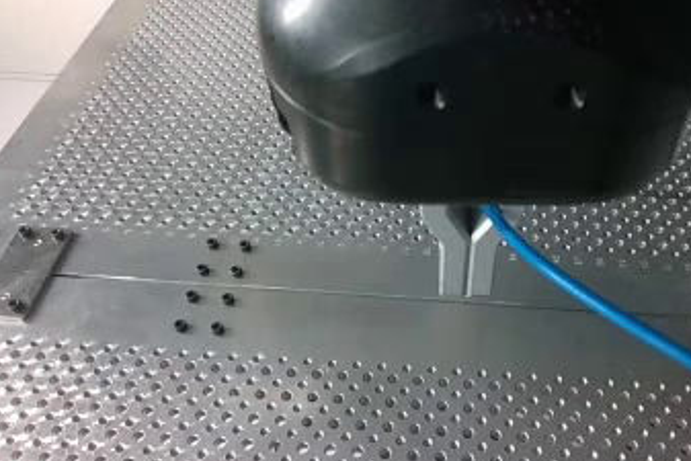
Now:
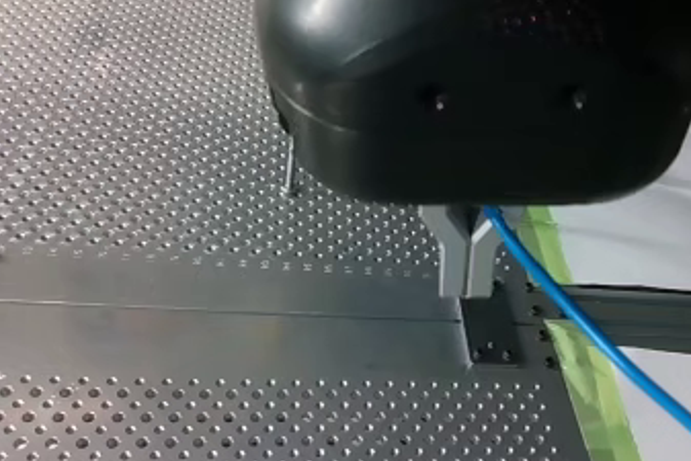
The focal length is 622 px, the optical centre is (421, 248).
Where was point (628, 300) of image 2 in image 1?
out of view
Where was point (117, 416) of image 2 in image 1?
[361, 401]
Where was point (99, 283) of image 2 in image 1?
[338, 273]
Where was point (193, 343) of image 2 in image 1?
[427, 332]
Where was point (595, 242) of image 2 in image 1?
out of view
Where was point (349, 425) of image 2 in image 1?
[593, 426]
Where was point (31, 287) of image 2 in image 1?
[281, 276]
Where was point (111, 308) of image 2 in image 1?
[350, 296]
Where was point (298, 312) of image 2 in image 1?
[528, 304]
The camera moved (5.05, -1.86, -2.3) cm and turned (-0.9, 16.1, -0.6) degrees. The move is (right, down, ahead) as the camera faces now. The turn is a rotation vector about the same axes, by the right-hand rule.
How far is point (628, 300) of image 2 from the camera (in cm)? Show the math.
Same point in image 1: out of view, so can't triangulate
Depth ≈ 68.3 cm
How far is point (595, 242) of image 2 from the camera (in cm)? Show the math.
Same point in image 1: out of view, so can't triangulate
Depth ≈ 72.7 cm
